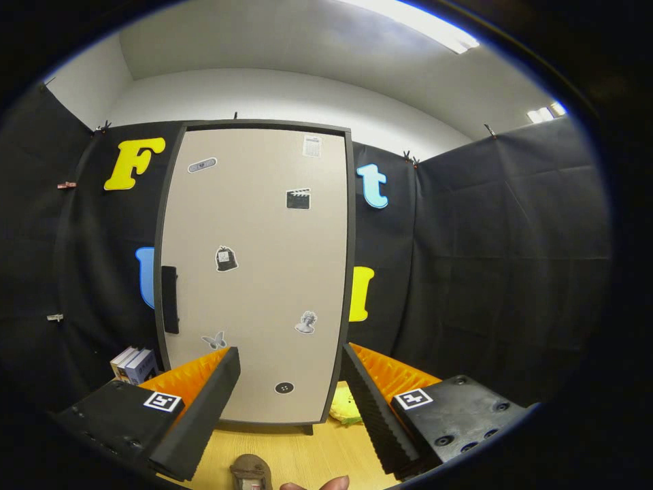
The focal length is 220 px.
From the camera's viewpoint, is the spot at (422,260) closer in than the spot at (275,326)?
A. Yes
B. No
-> B
From the camera's viewpoint, is the spot at (173,289) closer in than the spot at (399,248)?
A. No
B. Yes
-> B
From the camera's viewpoint, is the spot at (403,246) closer in than the spot at (288,244)?
A. Yes
B. No
-> B
Distance of the spot at (403,246) relative to the spot at (315,301)?
A. 46.3 cm
B. 80.9 cm
-> B
Estimate the true distance between the spot at (275,326) and the spot at (399,248).
A. 32.7 cm
B. 53.2 cm
C. 86.7 cm
-> C
